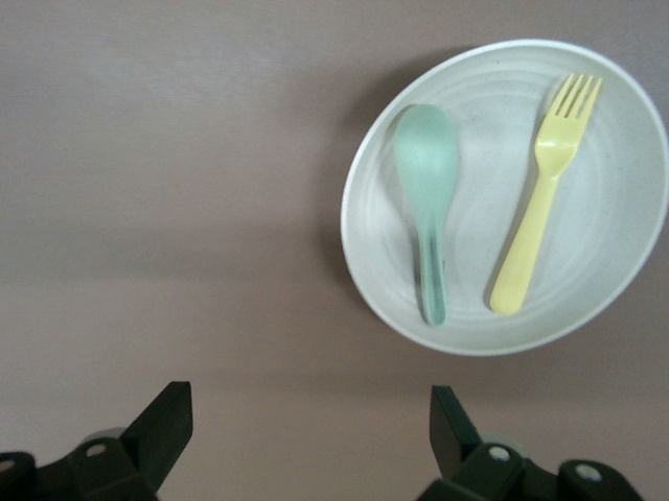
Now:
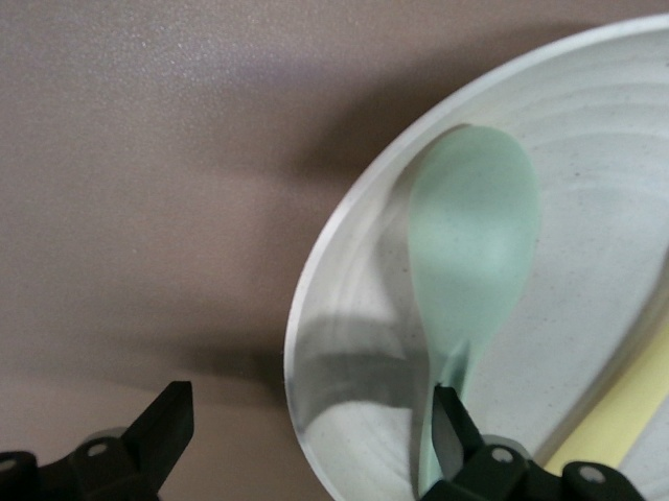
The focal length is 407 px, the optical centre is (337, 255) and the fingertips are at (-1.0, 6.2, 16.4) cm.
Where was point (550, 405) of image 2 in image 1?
[488, 249]
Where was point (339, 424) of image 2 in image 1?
[374, 274]
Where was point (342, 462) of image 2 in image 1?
[380, 296]
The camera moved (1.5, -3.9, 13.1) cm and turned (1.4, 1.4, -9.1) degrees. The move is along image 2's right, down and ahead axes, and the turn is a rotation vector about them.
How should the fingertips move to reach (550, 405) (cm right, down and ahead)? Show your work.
In image 1: (488, 249)
Lens distortion: small
With the camera's turn undone = (488, 249) rotated by (-1.4, -1.4, 9.1) degrees = (475, 282)
Shift in y = 282 − 405 = -123 px
Pixels from centre = 282 − 255 = 27 px
Depth = (focal length × move down − pixels from centre × move ahead) / shift = (407 × (-3.9) − 27 × 13.1) / (-123) = (-1587.3 − 353.7) / (-123) = -1941 / (-123) = 15.8 cm
Right of the camera ≈ 8.4 cm
Down from the camera ≈ 5.9 cm
From the fingertips = (right, down, depth) − fingertips = (8.4, 5.9, 15.8) − (-1.0, 6.2, 16.4) = (9.4, -0.3, -0.6) cm
If I closed now, would that point be between the fingertips? no
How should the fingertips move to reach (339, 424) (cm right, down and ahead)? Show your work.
In image 1: (374, 274)
Lens distortion: small
With the camera's turn undone = (374, 274) rotated by (-1.4, -1.4, 9.1) degrees = (360, 289)
Shift in y = 289 − 424 = -135 px
Pixels from centre = 289 − 255 = 34 px
Depth = (focal length × move down − pixels from centre × move ahead) / shift = (407 × (-3.9) − 34 × 13.1) / (-135) = (-1587.3 − 445.4) / (-135) = -2032.7 / (-135) = 15.1 cm
Right of the camera = (x − centre x) × depth / focal length = (339 − 337) × 15.1 / 407 = 0.1 cm
Down from the camera = (y − centre y) × depth / focal length = (424 − 255) × 15.1 / 407 = 6.3 cm
From the fingertips = (right, down, depth) − fingertips = (0.1, 6.3, 15.1) − (-1.0, 6.2, 16.4) = (1.1, 0.1, -1.3) cm
If I closed now, would that point be between the fingertips? yes
